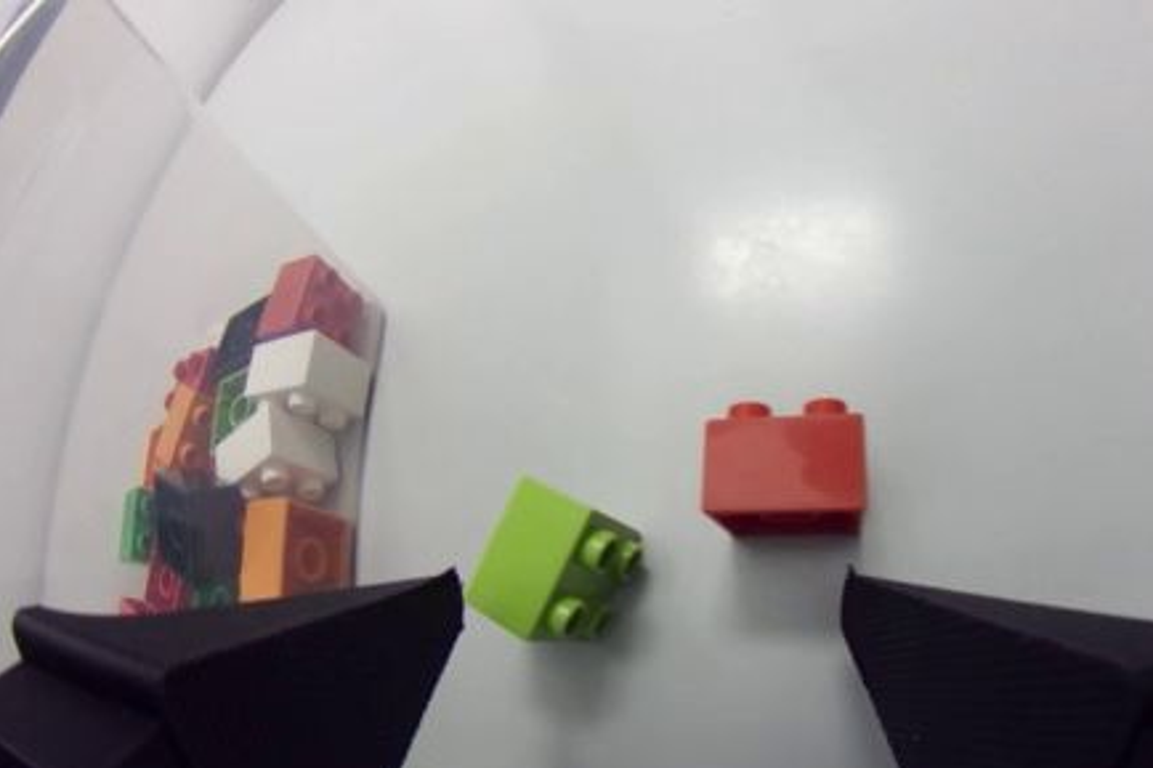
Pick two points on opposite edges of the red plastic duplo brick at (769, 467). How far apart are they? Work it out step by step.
Real size ≈ 3.2 cm
Edges: (702, 467), (864, 467)
Apparent size = 864 − 702 = 162 px
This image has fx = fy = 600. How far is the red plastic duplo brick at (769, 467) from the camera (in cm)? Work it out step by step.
Distance from the camera = focal length × real size / apparent size = 600 × 3.2 / 162 = 11.9 cm
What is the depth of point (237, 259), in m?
0.135
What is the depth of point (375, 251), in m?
0.222
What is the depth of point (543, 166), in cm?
20.6
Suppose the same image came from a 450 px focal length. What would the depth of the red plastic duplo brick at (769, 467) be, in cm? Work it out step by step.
Distance from the camera = focal length × real size / apparent size = 450 × 3.2 / 162 = 8.9 cm
